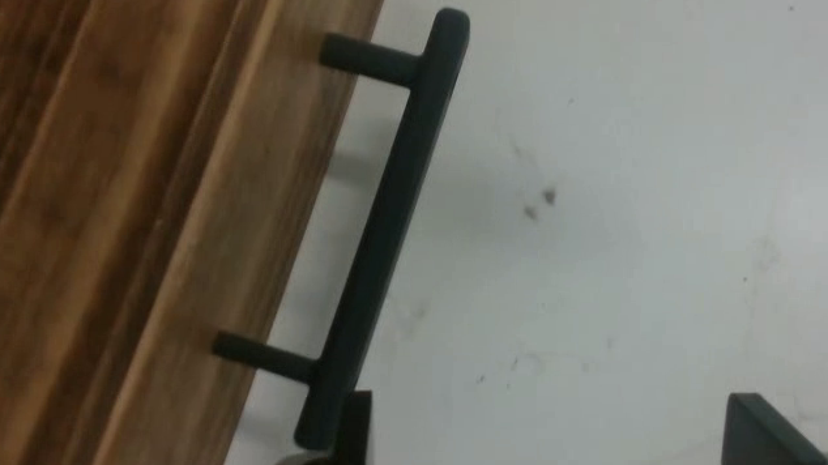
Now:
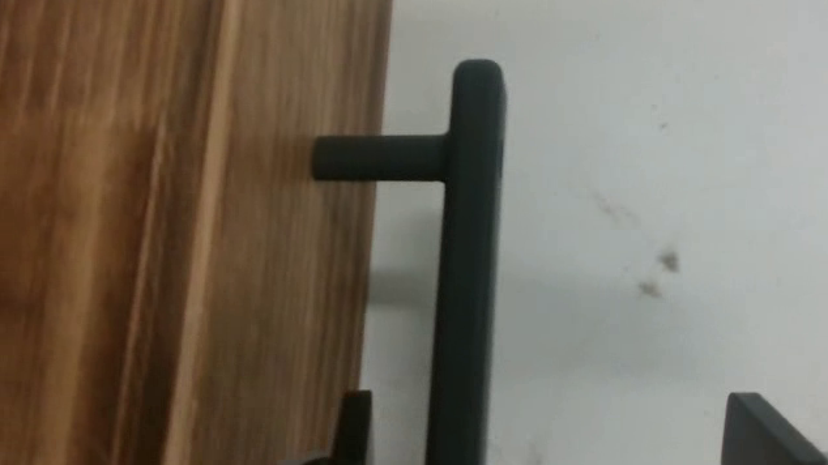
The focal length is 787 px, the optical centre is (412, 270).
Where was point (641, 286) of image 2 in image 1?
[525, 208]
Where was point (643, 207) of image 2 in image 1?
[543, 154]
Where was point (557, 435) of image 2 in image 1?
[440, 299]
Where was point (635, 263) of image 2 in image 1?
[526, 192]
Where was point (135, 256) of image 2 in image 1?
[209, 68]
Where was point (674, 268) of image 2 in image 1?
[551, 203]
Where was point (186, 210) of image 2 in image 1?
[245, 49]
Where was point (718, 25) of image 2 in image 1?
[630, 39]
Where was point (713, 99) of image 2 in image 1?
[611, 91]
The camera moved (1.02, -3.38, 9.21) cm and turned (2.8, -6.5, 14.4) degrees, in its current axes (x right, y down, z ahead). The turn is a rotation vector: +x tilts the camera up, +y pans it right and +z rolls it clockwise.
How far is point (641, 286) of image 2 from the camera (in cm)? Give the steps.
Match in image 1: (525, 208)
Lens distortion: small
Without the rotation = (525, 208) rotated by (-2.8, 6.5, -14.4) degrees = (602, 207)
Parallax in y = 207 − 286 = -79 px
Pixels from centre = 207 − 270 = -63 px
Depth = (focal length × move down − pixels from centre × move ahead) ÷ parallax = (787 × (-3.38) − (-63) × 9.21) ÷ (-79) = (-2660.06 − (-580.23)) ÷ (-79) = -2079.83 ÷ (-79) = 26.3 cm
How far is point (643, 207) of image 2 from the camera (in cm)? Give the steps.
Match in image 1: (543, 154)
Lens distortion: small
Without the rotation = (543, 154) rotated by (-2.8, 6.5, -14.4) degrees = (606, 150)
Parallax in y = 150 − 207 = -57 px
Pixels from centre = 150 − 270 = -120 px
Depth = (focal length × move down − pixels from centre × move ahead) ÷ parallax = (787 × (-3.38) − (-120) × 9.21) ÷ (-57) = (-2660.06 − (-1105.2)) ÷ (-57) = -1554.86 ÷ (-57) = 27.3 cm
